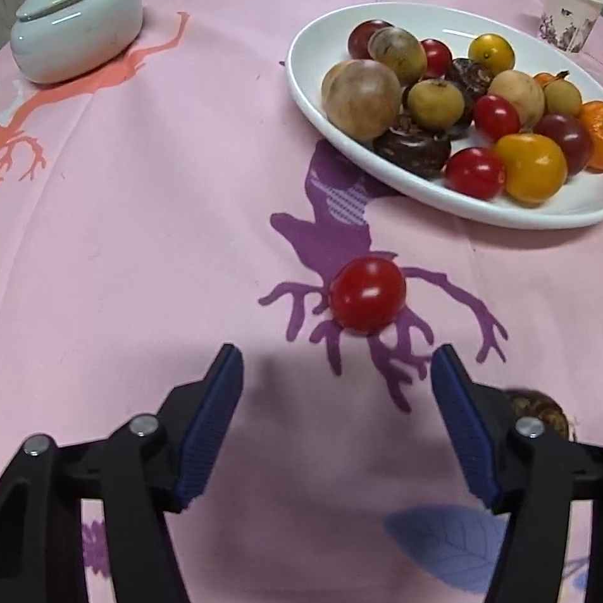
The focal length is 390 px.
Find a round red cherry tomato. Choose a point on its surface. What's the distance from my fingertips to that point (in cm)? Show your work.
Where the fingertips would meet: at (334, 351), depth ≈ 13.1 cm
Round red cherry tomato: at (368, 294), depth ≈ 14.7 cm
Forward = object depth − fingertip depth = 14.7 − 13.1 = 1.6 cm
Right of the fingertips ≈ 1.3 cm
Down from the fingertips ≈ -1.8 cm
Total distance = √(forward² + right² + down²) = √(1.6² + 1.3² + (-1.8)²) = 2.7 cm
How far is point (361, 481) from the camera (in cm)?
12.8
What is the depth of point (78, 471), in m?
0.062
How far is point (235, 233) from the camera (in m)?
0.183
